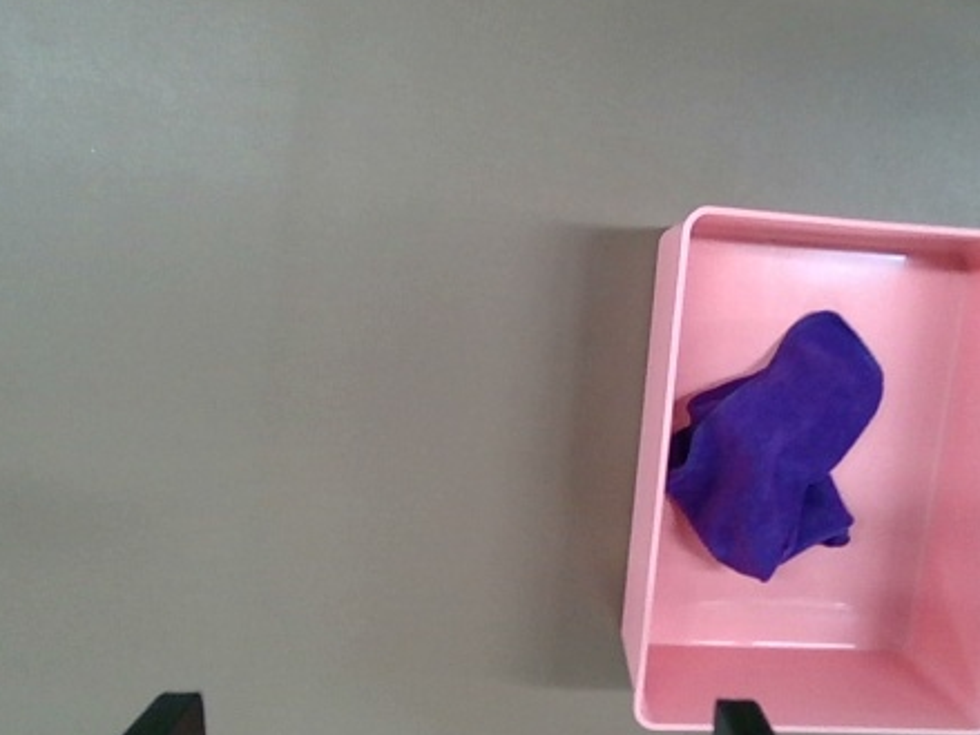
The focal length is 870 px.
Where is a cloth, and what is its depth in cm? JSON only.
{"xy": [777, 441], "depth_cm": 57.4}
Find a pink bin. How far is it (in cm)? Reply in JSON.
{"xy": [822, 709], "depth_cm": 56.6}
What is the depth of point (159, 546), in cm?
59.8
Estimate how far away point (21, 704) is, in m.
0.61
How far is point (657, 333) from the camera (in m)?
0.56
